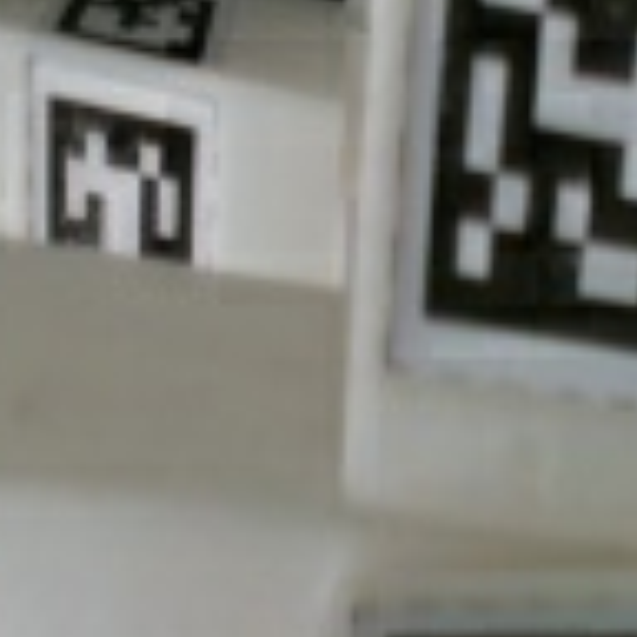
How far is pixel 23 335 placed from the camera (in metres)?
0.098

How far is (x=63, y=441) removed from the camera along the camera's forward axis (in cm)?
8.8

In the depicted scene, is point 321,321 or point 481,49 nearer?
point 481,49

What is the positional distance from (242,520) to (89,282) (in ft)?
0.089

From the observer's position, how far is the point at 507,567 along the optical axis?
8.5 centimetres

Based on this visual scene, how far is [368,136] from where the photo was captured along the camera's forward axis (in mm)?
79

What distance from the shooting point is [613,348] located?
82 millimetres

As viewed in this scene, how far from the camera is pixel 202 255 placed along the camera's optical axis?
0.510ft

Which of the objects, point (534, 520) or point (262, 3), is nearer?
point (534, 520)

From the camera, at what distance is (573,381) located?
0.083 meters

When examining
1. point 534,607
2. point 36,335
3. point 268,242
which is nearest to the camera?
point 534,607

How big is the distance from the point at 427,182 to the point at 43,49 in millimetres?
87

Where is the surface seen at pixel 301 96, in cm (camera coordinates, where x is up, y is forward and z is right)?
(1.8, 15.0, -0.2)

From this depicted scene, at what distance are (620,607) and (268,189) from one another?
0.086m

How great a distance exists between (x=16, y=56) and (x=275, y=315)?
0.063m

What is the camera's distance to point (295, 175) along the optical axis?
0.152 m

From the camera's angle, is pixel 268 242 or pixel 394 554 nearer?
pixel 394 554

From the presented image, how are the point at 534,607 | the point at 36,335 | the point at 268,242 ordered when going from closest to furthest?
1. the point at 534,607
2. the point at 36,335
3. the point at 268,242

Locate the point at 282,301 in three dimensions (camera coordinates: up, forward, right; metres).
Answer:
(0.001, 0.105, -0.004)

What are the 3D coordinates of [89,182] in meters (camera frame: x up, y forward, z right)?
(0.011, 0.154, -0.032)

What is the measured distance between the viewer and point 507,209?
80 mm

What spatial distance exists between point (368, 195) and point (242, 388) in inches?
0.78
